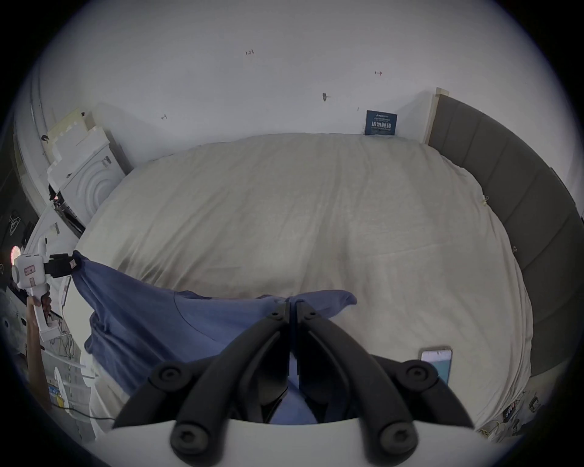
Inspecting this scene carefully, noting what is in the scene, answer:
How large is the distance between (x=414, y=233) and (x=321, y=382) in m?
0.375

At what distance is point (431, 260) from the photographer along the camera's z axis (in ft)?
0.921

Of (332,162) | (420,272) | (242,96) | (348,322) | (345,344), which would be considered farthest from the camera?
(242,96)

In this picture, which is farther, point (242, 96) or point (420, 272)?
point (242, 96)

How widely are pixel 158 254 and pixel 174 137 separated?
94.7cm

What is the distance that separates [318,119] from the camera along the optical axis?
30.23 inches

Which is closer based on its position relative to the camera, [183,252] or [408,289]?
[408,289]

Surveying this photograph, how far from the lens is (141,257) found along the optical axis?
36.3 cm

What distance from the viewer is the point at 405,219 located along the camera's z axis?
13.83 inches

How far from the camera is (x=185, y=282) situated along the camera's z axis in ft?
1.024

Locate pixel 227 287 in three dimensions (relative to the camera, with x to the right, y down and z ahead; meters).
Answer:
(-0.121, 0.102, 0.303)

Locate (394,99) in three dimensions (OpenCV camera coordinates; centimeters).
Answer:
(52.6, -69.2, 60.6)

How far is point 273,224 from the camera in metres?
0.385

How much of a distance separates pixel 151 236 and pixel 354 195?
1.934 ft

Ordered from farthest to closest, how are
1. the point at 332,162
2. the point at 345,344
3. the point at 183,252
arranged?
the point at 332,162
the point at 183,252
the point at 345,344

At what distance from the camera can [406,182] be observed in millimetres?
432

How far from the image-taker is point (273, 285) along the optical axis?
0.978 feet

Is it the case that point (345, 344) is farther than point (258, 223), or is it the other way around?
point (258, 223)

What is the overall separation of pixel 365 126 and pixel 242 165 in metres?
0.684

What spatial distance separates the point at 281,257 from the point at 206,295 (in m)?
0.167

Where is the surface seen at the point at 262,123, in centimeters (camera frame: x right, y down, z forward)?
(-16.0, -59.8, 80.8)

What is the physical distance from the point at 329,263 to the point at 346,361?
0.264m

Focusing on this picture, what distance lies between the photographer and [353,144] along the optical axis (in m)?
0.632
